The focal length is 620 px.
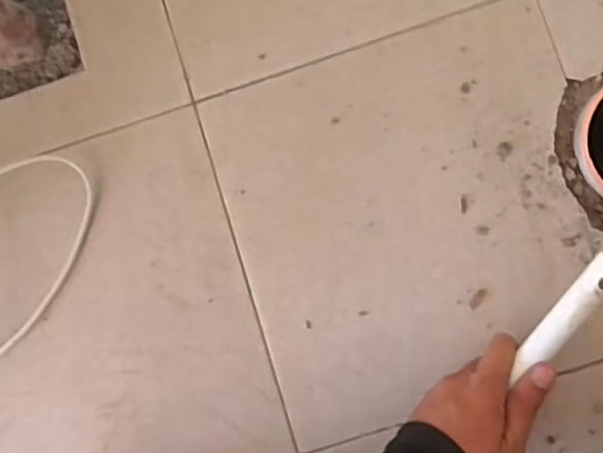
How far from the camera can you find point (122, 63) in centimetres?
54.5

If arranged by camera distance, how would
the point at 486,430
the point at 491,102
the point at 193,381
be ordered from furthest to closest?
the point at 193,381, the point at 491,102, the point at 486,430

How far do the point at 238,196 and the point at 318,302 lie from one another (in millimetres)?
110

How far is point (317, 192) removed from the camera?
0.511m

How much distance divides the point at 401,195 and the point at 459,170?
51 millimetres

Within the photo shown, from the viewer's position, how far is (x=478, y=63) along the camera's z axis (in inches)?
19.01

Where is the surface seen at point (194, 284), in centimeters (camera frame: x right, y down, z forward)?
(-8.4, 4.5, 53.3)

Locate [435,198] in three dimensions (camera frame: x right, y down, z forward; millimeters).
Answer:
(110, -23, 492)

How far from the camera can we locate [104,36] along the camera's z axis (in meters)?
0.547

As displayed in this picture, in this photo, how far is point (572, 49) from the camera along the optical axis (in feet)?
1.528

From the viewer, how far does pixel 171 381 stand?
54.1cm

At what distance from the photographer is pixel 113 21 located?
0.544 m

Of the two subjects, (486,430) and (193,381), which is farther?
(193,381)

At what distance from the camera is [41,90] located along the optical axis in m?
0.565

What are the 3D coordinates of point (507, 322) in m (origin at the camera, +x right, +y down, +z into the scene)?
(0.164, 0.074, 0.479)

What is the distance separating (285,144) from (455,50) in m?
0.161

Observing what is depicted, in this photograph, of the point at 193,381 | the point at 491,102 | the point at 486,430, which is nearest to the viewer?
the point at 486,430

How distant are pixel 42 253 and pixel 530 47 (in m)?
0.436

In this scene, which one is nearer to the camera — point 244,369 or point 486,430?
point 486,430

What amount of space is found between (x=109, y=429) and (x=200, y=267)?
0.148 m

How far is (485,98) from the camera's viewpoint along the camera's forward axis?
1.579 ft

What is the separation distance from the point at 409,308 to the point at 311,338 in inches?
3.25

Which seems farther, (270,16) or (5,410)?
(5,410)
